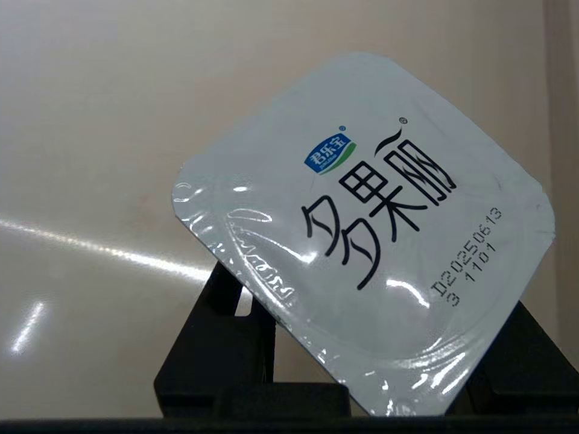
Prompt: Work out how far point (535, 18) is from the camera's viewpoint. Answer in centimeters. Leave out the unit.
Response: 29.5

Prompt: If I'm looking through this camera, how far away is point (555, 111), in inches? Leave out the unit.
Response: 9.6

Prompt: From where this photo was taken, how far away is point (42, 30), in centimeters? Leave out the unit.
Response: 27.1

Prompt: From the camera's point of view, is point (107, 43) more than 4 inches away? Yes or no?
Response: Yes.

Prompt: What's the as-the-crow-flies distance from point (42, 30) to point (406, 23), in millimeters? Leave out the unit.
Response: 252

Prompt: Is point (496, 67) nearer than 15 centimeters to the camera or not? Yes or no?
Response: No.

